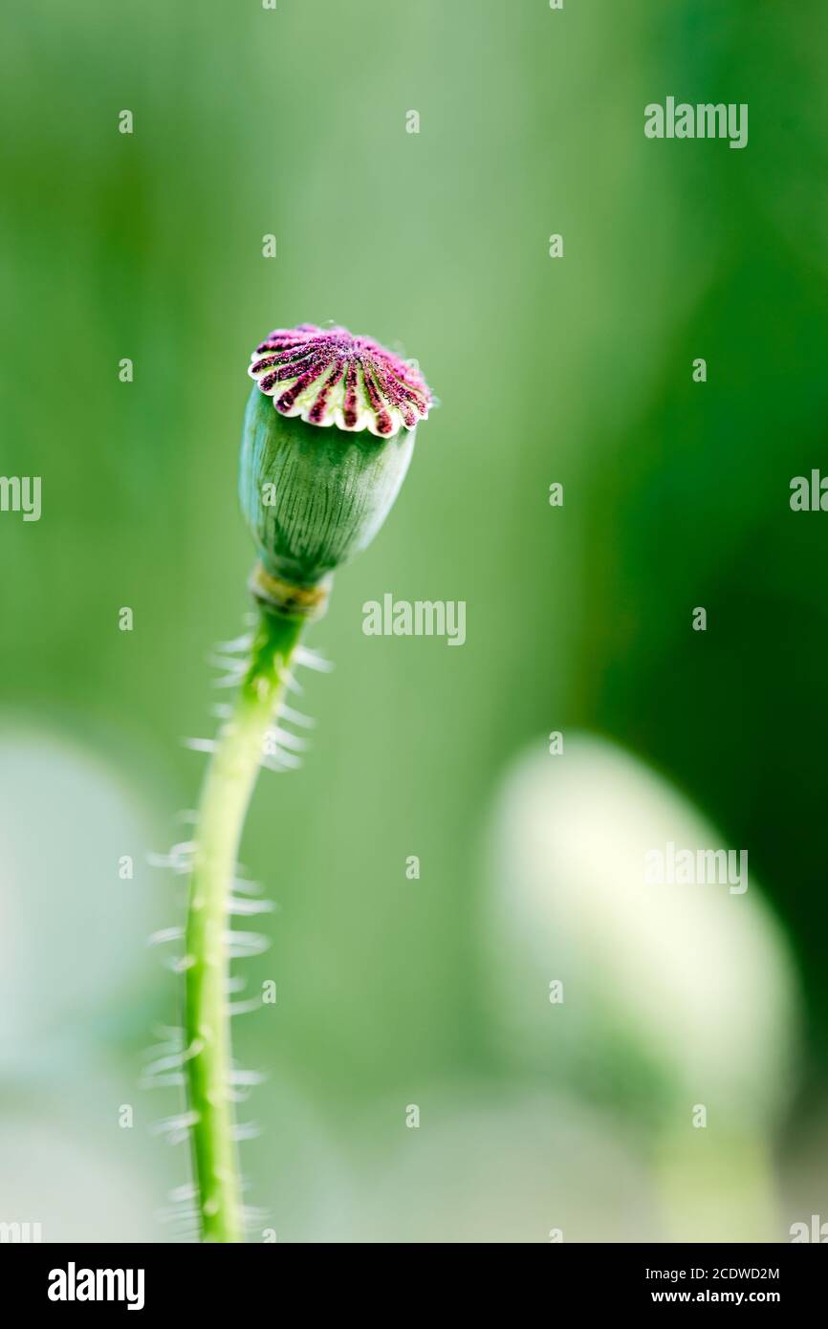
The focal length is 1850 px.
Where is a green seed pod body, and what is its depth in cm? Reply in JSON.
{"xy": [314, 490], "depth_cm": 12.4}
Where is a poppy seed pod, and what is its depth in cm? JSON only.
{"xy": [322, 453], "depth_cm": 12.3}
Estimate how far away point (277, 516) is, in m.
0.126
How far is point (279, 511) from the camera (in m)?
0.126
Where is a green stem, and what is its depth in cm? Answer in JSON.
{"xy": [211, 926], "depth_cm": 12.1}
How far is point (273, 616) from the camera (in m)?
0.131
